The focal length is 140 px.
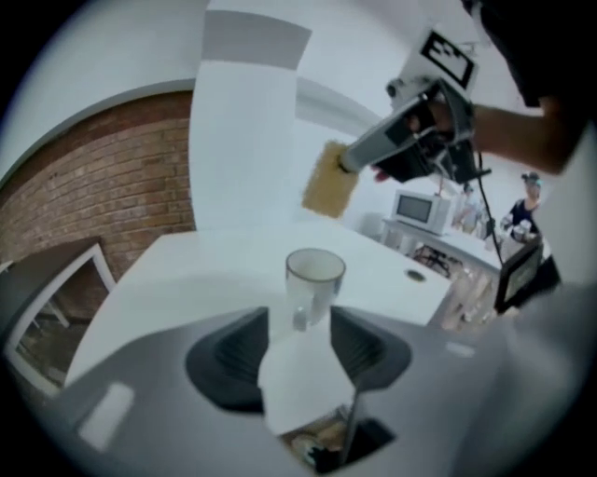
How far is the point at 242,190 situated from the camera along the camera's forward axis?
51.2cm

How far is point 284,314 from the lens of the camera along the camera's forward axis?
20.3cm

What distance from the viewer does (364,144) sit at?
103mm

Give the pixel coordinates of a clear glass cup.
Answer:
(315, 279)

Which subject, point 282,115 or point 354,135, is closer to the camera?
point 282,115

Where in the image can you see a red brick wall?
(112, 185)

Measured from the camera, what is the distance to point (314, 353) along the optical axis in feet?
0.487

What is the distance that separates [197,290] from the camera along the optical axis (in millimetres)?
220

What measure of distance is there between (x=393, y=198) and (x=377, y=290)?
131.3 cm

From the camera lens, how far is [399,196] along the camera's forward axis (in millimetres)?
897

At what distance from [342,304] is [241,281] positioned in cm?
19.6

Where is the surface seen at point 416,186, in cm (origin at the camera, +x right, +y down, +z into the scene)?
(141.4, -62.6, 135.0)

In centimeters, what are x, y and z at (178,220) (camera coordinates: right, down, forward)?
(-61.4, -9.3, 58.6)

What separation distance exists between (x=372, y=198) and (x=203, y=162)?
1.166m

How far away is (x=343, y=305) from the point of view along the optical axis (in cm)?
22.2

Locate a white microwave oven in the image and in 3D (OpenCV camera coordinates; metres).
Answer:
[421,210], at (0.822, -0.192, 0.764)

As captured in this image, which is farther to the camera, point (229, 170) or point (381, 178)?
point (229, 170)

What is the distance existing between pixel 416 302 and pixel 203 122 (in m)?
0.804

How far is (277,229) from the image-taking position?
54.7 cm

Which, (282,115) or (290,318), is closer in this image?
(290,318)
